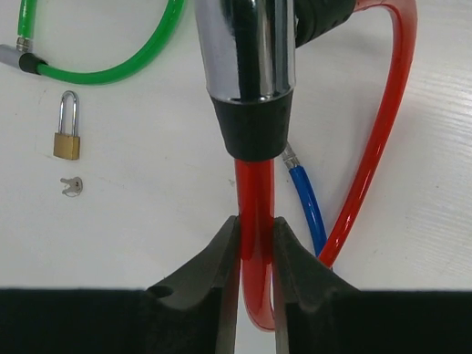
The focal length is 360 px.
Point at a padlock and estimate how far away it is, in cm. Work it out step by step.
Location: (66, 143)
Opposite edges: (65, 158), (71, 91)
Apparent span = √((71 − 65)² + (158 − 91)²) = 67 px
Actual span ≈ 7.3 cm
Depth = focal length × actual span / apparent span = 360 × 7.3 / 67 = 39.2 cm
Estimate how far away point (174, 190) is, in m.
0.344
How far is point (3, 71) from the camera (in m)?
0.420
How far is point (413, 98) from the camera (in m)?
0.251
